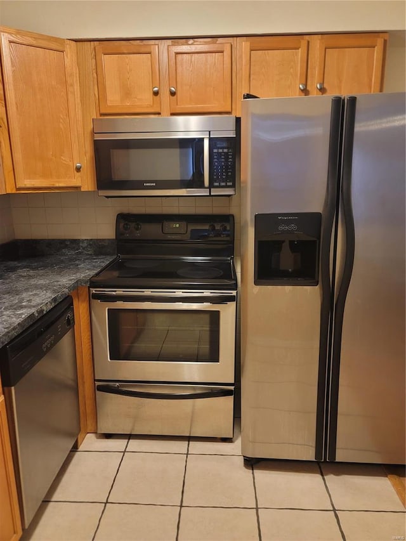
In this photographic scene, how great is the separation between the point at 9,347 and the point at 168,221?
1.37 metres

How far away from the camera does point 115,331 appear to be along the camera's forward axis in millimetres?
2102

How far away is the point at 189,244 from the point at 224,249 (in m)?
0.23

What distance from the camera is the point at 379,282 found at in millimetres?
1720

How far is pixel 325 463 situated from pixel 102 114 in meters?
2.22

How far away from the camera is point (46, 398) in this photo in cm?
171

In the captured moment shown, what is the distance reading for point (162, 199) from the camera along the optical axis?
2.58 metres

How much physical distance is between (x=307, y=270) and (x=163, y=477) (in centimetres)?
123

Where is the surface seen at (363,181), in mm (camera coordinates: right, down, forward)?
(670, -374, 1635)

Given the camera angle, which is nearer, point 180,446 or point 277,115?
point 277,115

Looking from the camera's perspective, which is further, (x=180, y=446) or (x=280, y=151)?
(x=180, y=446)

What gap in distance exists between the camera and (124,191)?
7.22 feet

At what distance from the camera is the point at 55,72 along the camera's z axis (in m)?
2.06

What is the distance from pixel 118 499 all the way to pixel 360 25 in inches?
103

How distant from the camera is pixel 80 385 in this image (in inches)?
83.2

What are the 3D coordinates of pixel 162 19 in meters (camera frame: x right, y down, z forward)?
(-0.22, -1.33, 2.08)

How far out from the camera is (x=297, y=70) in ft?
6.79

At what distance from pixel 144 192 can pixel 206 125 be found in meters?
0.50

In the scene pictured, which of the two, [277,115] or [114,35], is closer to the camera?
[277,115]

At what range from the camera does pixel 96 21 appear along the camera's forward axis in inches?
82.1

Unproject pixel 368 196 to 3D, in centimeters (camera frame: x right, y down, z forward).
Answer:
(69, -31, 164)
